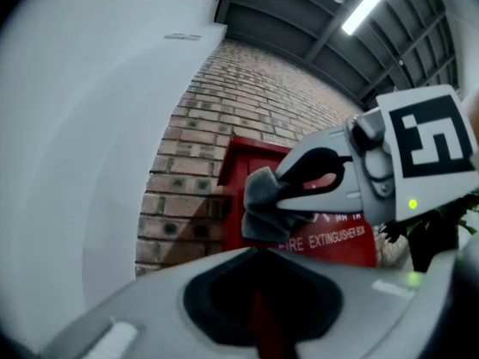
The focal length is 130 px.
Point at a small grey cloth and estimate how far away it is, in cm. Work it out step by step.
Location: (269, 223)
Edge pixels: (245, 186), (288, 237)
Size in pixels = √((288 - 245)² + (237 - 186)²) = 67 px
Physical size ≈ 8.0 cm
Depth = focal length · physical size / size in pixels = 130 · 8.0 / 67 = 15.5 cm
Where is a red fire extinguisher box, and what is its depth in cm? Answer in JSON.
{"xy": [336, 238], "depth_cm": 19.0}
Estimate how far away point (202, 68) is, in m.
0.607
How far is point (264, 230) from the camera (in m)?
0.142
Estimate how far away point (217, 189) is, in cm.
36.2
